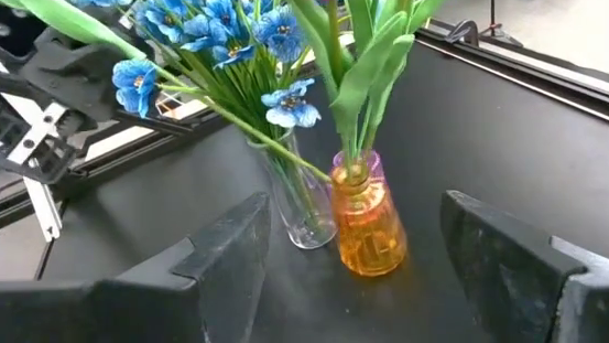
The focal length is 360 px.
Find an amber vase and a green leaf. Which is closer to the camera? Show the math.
Amber vase: at (370, 228), depth ≈ 31.6 cm
Green leaf: at (426, 6), depth ≈ 22.6 cm
Depths: 22.6 < 31.6
Answer: green leaf
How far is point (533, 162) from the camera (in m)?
0.408
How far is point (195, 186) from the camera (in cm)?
55.1
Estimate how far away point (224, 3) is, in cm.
22.4
